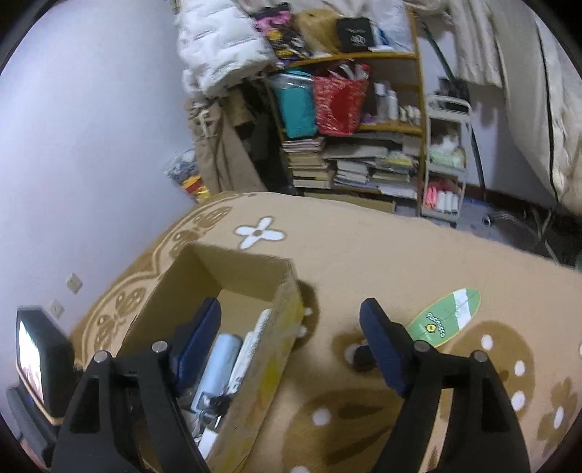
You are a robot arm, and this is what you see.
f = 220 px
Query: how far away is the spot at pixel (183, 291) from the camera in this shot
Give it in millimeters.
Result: 256 millimeters
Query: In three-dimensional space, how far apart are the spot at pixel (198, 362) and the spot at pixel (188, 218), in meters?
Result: 0.565 meters
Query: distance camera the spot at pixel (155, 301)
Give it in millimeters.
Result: 215 millimeters
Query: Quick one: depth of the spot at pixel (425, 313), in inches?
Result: 9.1 inches
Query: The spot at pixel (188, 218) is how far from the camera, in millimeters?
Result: 571 millimeters
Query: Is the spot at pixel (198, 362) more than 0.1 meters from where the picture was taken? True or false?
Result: false
